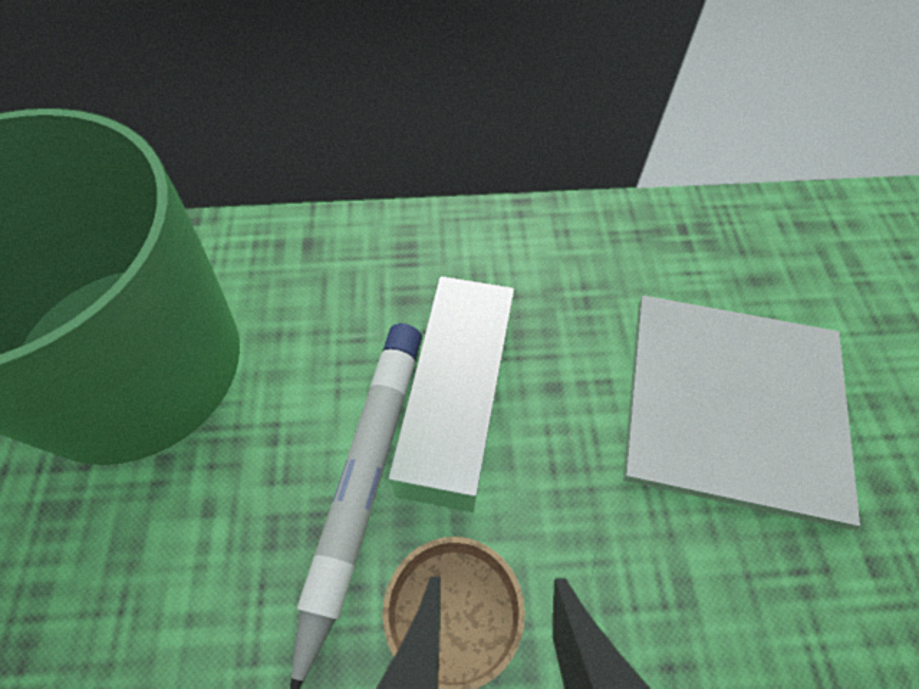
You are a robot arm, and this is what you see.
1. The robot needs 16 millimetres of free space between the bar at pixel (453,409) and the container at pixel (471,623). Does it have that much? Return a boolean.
false
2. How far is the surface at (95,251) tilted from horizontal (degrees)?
85 degrees
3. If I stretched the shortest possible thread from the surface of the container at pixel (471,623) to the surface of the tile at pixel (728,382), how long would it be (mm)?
47 millimetres
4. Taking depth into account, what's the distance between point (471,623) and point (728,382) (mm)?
111 millimetres
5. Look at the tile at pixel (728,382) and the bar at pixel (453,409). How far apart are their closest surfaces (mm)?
43 millimetres
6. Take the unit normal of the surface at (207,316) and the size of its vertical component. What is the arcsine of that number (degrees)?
4 degrees
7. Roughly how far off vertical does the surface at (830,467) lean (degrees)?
90 degrees
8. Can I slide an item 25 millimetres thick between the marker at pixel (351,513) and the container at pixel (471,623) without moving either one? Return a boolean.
false
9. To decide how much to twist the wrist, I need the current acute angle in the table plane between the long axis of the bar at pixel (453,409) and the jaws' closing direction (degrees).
79 degrees
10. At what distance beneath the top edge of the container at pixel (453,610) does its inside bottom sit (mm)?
12 millimetres
